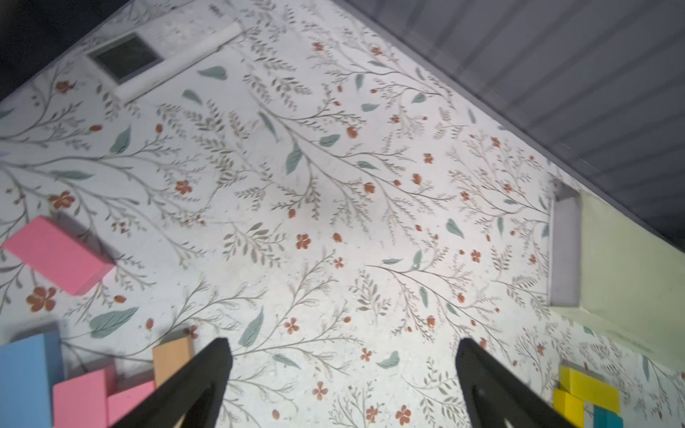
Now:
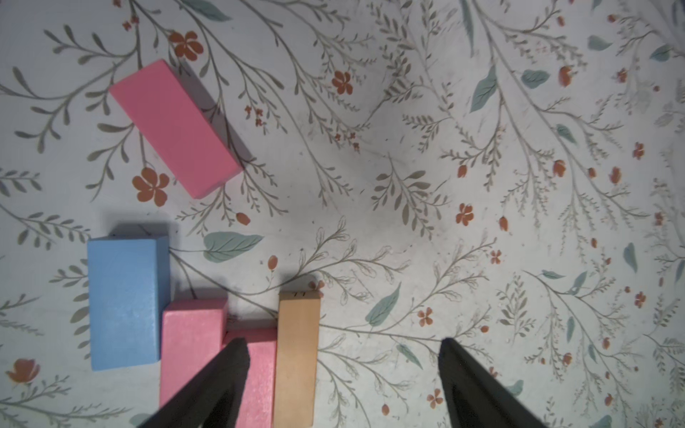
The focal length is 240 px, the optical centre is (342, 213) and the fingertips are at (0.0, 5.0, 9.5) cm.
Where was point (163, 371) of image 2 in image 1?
out of view
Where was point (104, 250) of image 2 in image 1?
[2, 356]
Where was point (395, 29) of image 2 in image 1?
[215, 144]
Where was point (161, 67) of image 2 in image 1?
[39, 220]
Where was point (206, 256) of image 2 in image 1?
[92, 335]
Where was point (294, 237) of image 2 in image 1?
[165, 299]
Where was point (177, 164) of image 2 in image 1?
[58, 277]
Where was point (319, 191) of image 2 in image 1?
[179, 261]
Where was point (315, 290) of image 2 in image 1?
[189, 333]
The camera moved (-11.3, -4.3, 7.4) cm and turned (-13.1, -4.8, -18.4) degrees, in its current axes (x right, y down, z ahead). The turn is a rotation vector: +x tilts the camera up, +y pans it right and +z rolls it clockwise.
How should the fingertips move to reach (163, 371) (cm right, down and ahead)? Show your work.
Match in image 1: out of view, so can't triangulate
Depth: about 12.3 cm
Right of the camera: about -9.2 cm
Down from the camera: about 7.6 cm
From the fingertips = (right, down, depth) - fingertips = (-9.2, 7.6, 12.3) - (0.0, 5.0, 9.5) = (-9.2, 2.6, 2.8) cm
If I closed now, would that point be between the fingertips? no
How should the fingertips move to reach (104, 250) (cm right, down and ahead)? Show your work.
Match in image 1: (2, 356)
Lens distortion: small, but non-square pixels can throw off triangulation
Depth: about 11.4 cm
Right of the camera: about -11.3 cm
Down from the camera: about 1.6 cm
From the fingertips = (right, down, depth) - fingertips = (-11.3, 1.6, 11.4) - (0.0, 5.0, 9.5) = (-11.3, -3.4, 1.9) cm
If I closed now, would that point be between the fingertips? no
